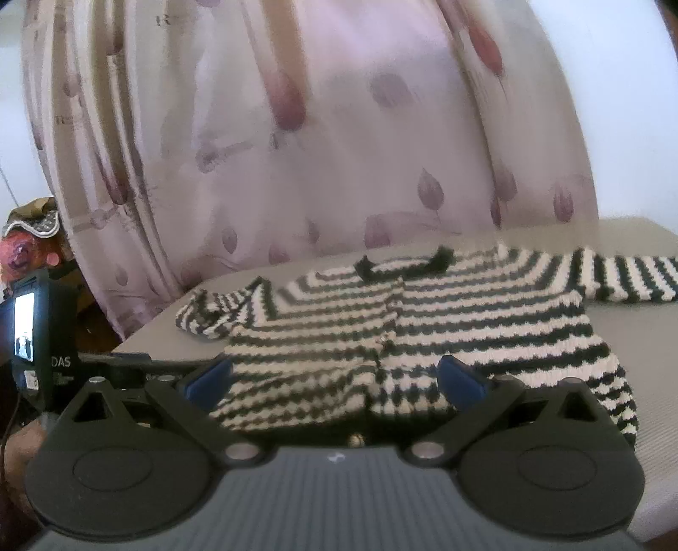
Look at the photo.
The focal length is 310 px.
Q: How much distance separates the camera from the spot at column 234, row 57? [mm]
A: 556 millimeters
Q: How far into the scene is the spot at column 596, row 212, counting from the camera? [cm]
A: 51 centimeters
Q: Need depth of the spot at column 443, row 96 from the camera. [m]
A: 0.51 meters
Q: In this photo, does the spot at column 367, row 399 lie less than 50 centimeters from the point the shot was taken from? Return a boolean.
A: True
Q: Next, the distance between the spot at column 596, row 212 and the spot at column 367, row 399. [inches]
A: 26 inches
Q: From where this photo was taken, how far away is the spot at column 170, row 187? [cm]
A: 72 centimeters
